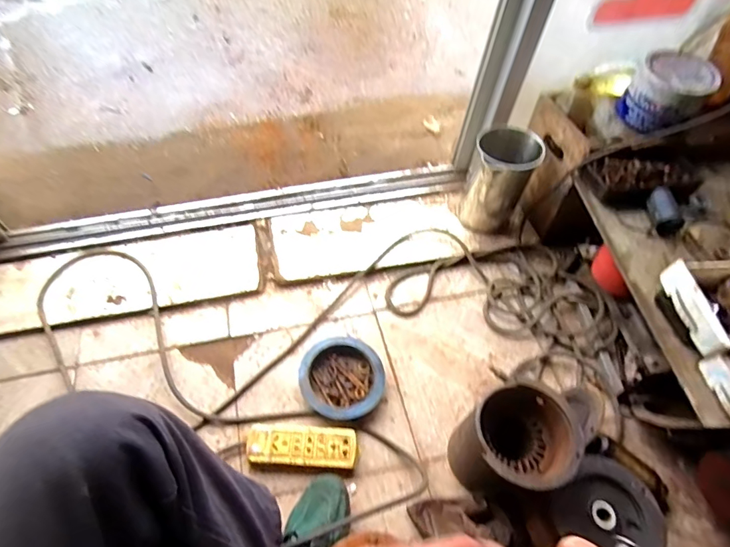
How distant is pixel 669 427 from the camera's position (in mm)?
770

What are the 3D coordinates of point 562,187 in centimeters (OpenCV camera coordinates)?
(41.4, -18.2, 96.7)

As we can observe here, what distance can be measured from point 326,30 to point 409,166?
2.198 ft

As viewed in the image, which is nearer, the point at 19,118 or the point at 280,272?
the point at 280,272

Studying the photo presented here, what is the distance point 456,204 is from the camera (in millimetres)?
1140

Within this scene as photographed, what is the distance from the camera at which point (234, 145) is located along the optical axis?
1.160 meters

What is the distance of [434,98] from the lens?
130.2cm

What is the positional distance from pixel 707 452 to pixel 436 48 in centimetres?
129.4

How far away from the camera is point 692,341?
2.167ft

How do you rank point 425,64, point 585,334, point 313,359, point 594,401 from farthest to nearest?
1. point 425,64
2. point 585,334
3. point 313,359
4. point 594,401

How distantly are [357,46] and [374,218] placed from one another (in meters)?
0.697

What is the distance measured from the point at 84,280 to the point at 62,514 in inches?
32.09

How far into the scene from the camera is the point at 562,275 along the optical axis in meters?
1.043

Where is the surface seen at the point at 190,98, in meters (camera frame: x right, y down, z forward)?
(-0.518, -0.518, 1.243)

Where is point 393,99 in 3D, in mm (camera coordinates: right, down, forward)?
(78, -508, 1281)

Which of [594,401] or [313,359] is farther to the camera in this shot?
[313,359]

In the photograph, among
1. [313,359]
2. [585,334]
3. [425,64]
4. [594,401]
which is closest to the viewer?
[594,401]

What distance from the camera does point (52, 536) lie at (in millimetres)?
270

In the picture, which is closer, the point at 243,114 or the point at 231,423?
the point at 231,423

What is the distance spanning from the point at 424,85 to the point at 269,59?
50.1 centimetres

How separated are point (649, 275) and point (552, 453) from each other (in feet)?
1.092

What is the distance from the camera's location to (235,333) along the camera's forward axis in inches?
35.69

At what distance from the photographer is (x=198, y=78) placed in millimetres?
1301
